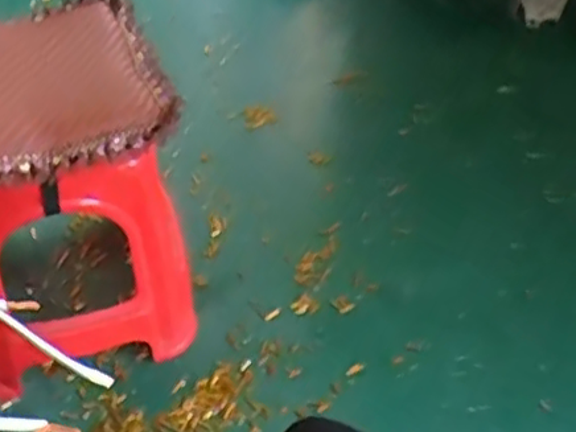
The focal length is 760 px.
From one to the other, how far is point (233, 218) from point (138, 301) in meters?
0.340

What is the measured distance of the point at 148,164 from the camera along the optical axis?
1043mm

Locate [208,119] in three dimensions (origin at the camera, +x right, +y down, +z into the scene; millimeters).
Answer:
(-178, -215, 1703)

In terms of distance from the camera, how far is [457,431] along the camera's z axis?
1240 millimetres

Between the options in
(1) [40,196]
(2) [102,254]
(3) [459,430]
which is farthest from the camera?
(2) [102,254]

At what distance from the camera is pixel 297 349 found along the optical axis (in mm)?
1338

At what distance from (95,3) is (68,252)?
0.478 metres

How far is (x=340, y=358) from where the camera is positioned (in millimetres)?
1326

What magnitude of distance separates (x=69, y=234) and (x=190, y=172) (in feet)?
0.919

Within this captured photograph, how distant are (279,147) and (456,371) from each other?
1.983 feet

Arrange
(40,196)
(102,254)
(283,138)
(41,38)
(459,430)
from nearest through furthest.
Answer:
(40,196), (41,38), (459,430), (102,254), (283,138)

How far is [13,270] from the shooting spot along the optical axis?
135.3 centimetres

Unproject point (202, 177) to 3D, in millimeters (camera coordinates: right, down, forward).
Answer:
(-173, -78, 1552)

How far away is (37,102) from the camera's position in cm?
98.1

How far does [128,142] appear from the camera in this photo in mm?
961

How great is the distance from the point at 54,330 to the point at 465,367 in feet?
2.268

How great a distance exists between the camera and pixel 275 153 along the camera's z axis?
5.423ft

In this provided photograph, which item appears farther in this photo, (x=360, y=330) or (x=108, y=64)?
(x=360, y=330)

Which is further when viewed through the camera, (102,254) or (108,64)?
(102,254)

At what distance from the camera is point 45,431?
0.439 m

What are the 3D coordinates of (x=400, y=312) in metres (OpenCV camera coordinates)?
(0.211, 0.180, 1.429)

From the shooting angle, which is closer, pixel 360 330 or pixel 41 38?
pixel 41 38

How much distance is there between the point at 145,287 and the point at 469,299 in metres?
0.622
